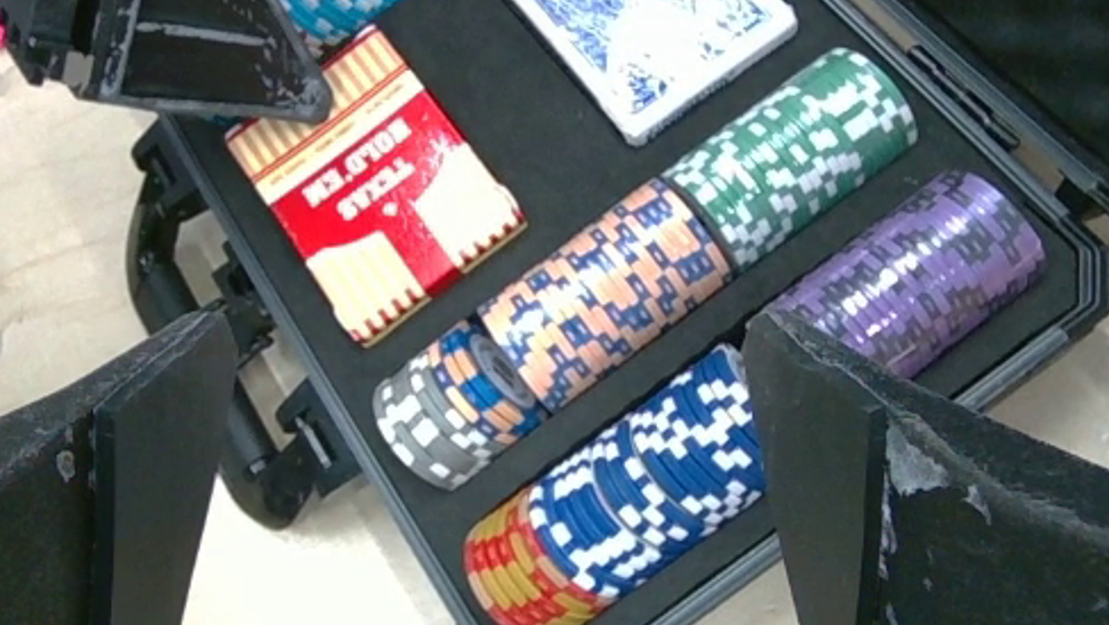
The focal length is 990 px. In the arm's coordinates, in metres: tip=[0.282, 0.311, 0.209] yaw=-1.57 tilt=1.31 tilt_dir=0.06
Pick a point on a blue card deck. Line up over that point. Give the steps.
Blue card deck: pixel (657, 17)
Where the gripper would land: (607, 473)
Error right in the image ~ 0.023 m
Error up in the image ~ 0.144 m
Image right, in the arm's axes = (cos(yaw), sin(yaw)) = (cos(-1.57), sin(-1.57)) = (0.001, -1.000)
Image up, in the arm's axes = (-sin(yaw), cos(yaw)) = (1.000, 0.001)
Move = error right * image right + error up * image up = 0.023 * (0.001, -1.000) + 0.144 * (1.000, 0.001) = (0.144, -0.023) m
New position = tip + move = (0.282, 0.311) + (0.144, -0.023) = (0.426, 0.288) m
Distance to move = sqrt(0.144**2 + (-0.023)**2) = 0.146 m
Already lined up (within 0.02 m)? 0.146 >= 0.02, so no
